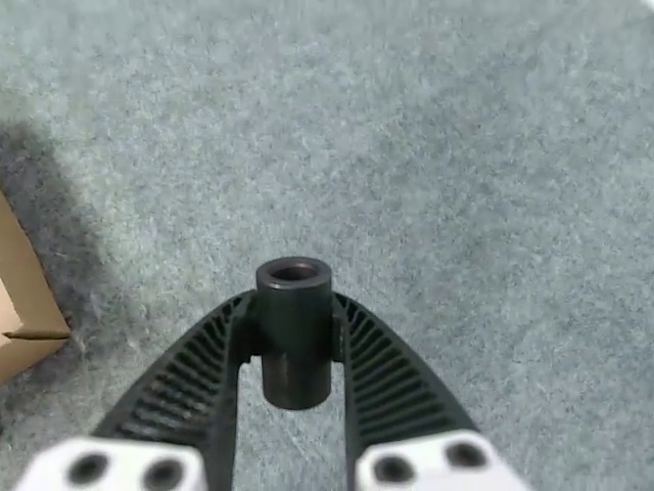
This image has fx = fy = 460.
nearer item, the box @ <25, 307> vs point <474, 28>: The box @ <25, 307>.
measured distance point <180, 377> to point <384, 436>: 4cm.
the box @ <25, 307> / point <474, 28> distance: 36cm.
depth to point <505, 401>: 30cm.
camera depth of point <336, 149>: 34cm.
